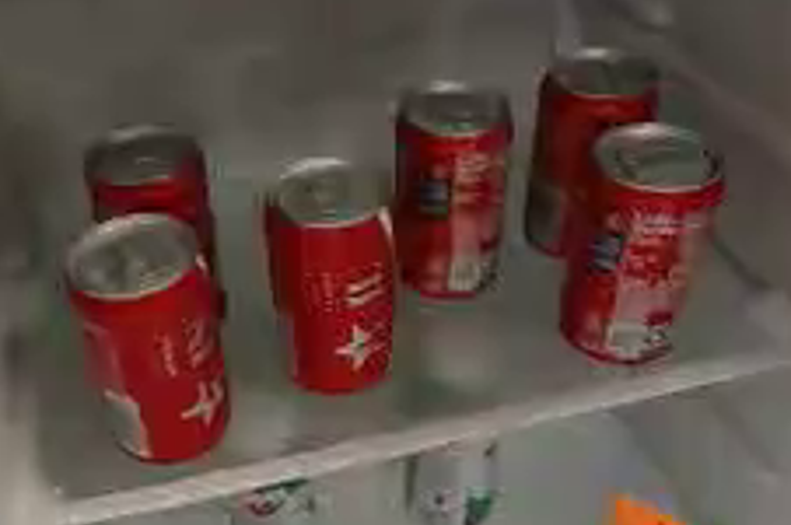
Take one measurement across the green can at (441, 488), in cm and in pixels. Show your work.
Real size ≈ 5.5 cm
Opposite edges: (407, 488), (495, 488)
Size in the image = 495 − 407 = 88 px
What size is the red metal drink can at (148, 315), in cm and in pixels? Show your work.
Real size ≈ 10.9 cm
Opposite edges: (123, 219), (185, 456)
Size in the image = √((185 − 123)² + (456 − 219)²) = 245 px
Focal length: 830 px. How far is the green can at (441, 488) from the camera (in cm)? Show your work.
Distance from the camera = focal length × real size / size in the image = 830 × 5.5 / 88 = 51.9 cm
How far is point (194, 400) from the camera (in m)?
0.364
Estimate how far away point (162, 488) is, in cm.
37.8
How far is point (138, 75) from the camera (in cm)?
51.7
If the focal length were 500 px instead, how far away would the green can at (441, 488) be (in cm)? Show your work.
Distance from the camera = focal length × real size / size in the image = 500 × 5.5 / 88 = 31.2 cm
